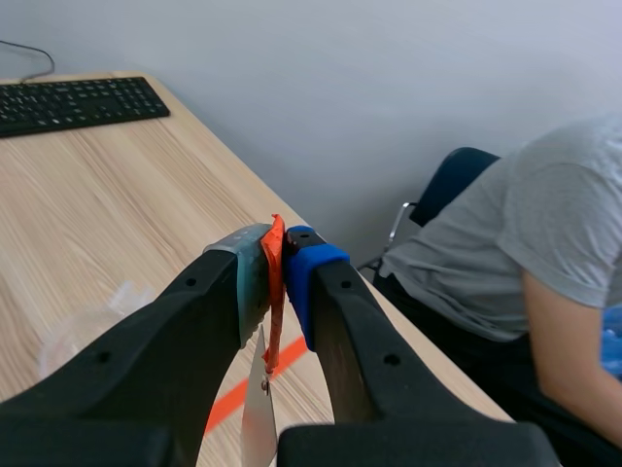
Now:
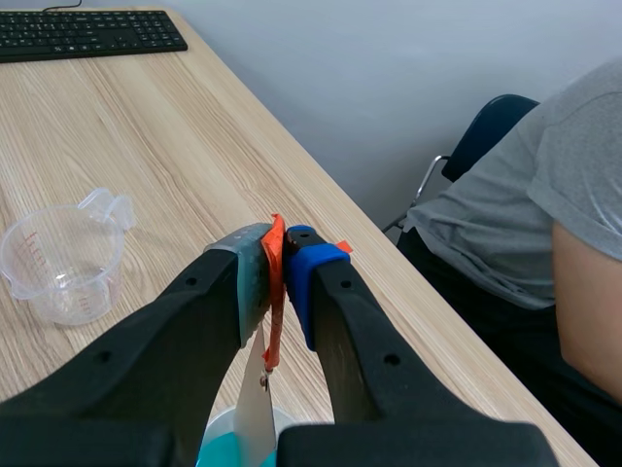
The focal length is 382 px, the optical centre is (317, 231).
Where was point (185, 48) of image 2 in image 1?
[167, 114]
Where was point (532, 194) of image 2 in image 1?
[502, 245]
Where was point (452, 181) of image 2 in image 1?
[421, 226]
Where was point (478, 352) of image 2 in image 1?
[476, 397]
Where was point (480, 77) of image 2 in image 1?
[439, 132]
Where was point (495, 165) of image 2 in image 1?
[462, 215]
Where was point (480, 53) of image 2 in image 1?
[439, 113]
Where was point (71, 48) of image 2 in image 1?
[55, 121]
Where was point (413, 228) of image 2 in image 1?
[391, 273]
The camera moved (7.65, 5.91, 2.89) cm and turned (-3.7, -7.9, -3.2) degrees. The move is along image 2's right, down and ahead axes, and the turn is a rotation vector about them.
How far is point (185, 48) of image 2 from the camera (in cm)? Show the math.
In image 1: (167, 114)
Lens distortion: small
Corrected for the turn = (167, 114) rotated by (3.7, 7.9, 3.2) degrees = (230, 85)
Shift in x = 230 - 185 = 45 px
Pixels from centre = 230 - 317 = -87 px
Depth = (focal length · move right - pixels from centre · move ahead) / shift = (382 · 7.65 - (-87) · 2.89) / 45 = (2922.3 - (-251.43)) / 45 = 3173.73 / 45 = 70.5 cm
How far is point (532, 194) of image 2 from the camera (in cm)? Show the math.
In image 1: (502, 245)
Lens distortion: small
Corrected for the turn = (502, 245) rotated by (3.7, 7.9, 3.2) degrees = (571, 233)
Shift in x = 571 - 532 = 39 px
Pixels from centre = 571 - 317 = 254 px
Depth = (focal length · move right - pixels from centre · move ahead) / shift = (382 · 7.65 - 254 · 2.89) / 39 = (2922.3 - 734.06) / 39 = 2188.24 / 39 = 56.1 cm
